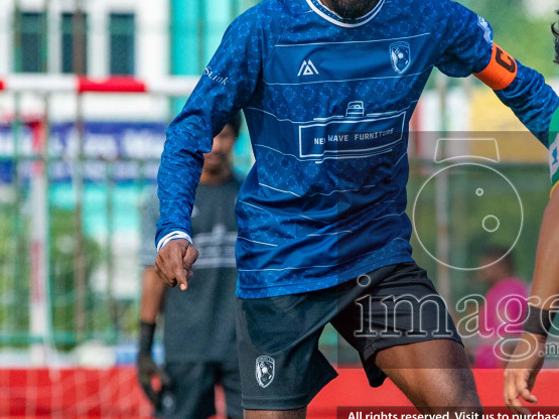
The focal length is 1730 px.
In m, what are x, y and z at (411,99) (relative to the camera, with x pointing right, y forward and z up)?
(0.39, 5.12, 0.33)

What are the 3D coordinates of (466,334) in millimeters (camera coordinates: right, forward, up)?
(1348, 12429, -904)

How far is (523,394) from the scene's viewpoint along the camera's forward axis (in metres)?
4.05

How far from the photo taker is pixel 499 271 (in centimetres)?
1316

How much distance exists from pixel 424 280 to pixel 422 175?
303 inches

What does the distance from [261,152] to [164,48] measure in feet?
37.9

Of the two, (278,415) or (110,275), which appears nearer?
(278,415)

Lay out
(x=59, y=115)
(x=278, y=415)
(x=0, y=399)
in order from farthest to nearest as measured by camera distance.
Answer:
1. (x=59, y=115)
2. (x=0, y=399)
3. (x=278, y=415)

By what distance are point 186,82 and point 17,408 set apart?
268cm

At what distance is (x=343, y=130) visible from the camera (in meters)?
5.01

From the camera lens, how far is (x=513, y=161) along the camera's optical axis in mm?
15545

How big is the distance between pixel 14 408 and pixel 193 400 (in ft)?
13.0

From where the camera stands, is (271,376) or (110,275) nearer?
(271,376)

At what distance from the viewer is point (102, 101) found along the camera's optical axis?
52.4 feet

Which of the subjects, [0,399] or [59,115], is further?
[59,115]

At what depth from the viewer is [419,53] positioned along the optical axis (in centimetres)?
512

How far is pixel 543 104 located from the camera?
5.28m

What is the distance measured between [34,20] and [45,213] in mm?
11292

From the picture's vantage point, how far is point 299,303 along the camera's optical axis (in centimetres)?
498

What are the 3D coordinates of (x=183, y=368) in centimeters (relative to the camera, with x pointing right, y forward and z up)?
(-48, 875, -80)

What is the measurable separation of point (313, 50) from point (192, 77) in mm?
7651

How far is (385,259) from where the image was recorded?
16.5 feet

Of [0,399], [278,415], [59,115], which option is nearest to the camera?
[278,415]
